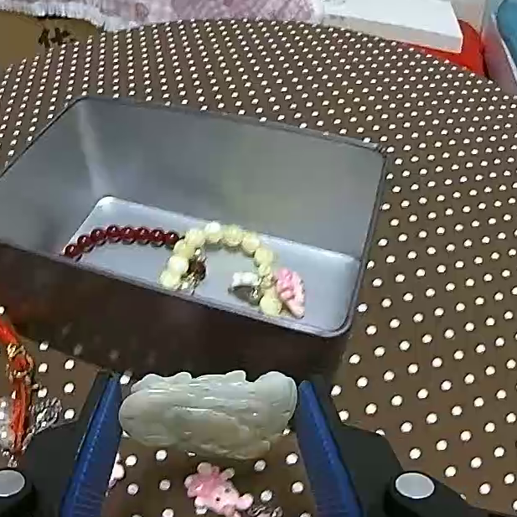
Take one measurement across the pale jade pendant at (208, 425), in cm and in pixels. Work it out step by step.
Physical size: about 2.1 cm
Edges: (208, 374), (208, 459)
Size in pixels = 459 - 374 = 85 px
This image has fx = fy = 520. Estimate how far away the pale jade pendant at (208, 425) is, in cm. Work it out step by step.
Depth = focal length * physical size / size in pixels = 520 * 2.1 / 85 = 12.8 cm
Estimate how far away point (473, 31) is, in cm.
126.4
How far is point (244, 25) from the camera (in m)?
0.43
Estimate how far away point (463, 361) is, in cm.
20.1
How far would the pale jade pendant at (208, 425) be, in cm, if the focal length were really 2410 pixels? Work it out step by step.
Depth = focal length * physical size / size in pixels = 2410 * 2.1 / 85 = 59.5 cm
